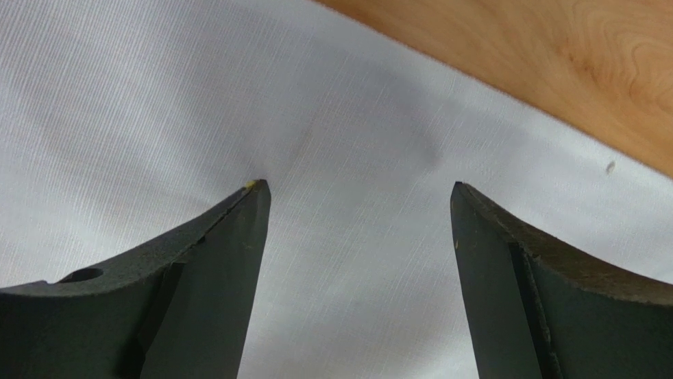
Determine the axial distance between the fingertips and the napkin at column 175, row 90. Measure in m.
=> Roughly 0.016 m.
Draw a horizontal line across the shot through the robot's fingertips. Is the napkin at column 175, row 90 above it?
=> Yes.
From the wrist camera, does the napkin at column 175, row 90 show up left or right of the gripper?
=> Left.
